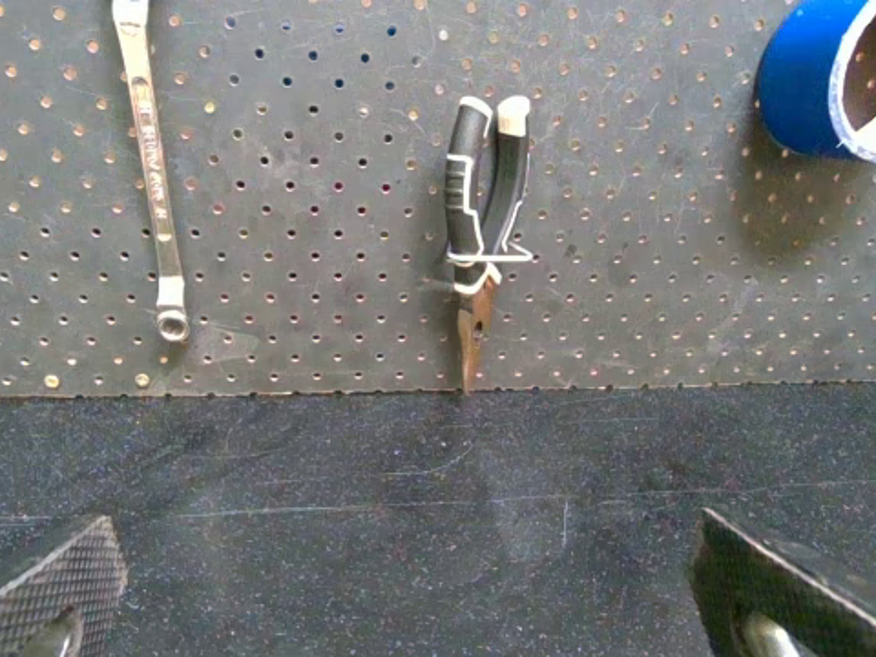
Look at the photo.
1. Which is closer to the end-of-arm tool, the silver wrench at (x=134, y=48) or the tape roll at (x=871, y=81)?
The silver wrench.
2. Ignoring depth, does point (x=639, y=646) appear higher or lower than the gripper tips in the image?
Lower.
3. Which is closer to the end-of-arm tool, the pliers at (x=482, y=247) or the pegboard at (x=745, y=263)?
The pliers.
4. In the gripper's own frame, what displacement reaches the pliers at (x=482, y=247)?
Right: 3.2 cm, down: 2.5 cm, forward: 22.8 cm.
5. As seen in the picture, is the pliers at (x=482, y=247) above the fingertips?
Yes.
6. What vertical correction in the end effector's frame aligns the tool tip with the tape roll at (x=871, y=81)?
Up: 5.3 cm.
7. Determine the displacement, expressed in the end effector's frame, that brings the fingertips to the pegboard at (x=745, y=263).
Right: 20.0 cm, down: 5.1 cm, forward: 28.6 cm.
